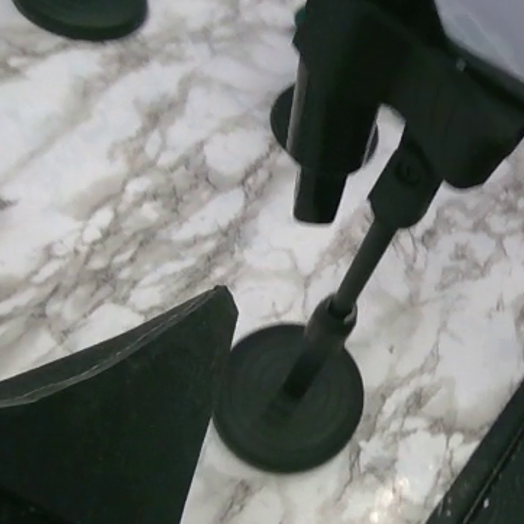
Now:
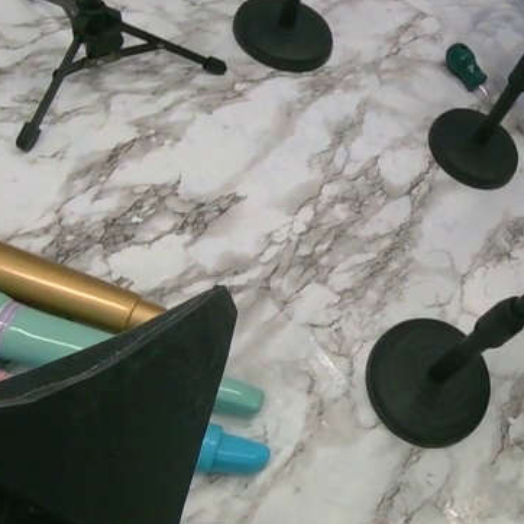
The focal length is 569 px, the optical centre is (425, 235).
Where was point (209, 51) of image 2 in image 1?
out of view
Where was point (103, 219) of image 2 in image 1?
out of view
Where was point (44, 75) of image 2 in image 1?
out of view
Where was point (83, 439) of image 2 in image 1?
on the gripper
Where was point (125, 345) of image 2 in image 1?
on the gripper
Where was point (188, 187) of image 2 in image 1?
out of view
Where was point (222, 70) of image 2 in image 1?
out of view
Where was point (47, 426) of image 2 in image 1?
on the gripper
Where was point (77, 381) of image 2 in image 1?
on the gripper
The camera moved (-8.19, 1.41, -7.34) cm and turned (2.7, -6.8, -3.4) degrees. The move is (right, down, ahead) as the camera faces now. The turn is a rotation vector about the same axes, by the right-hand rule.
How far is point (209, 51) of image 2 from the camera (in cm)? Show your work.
Same point in image 1: out of view, so can't triangulate
Depth ≈ 58.6 cm
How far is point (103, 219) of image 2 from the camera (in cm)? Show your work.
Same point in image 1: out of view, so can't triangulate
Depth ≈ 45.0 cm
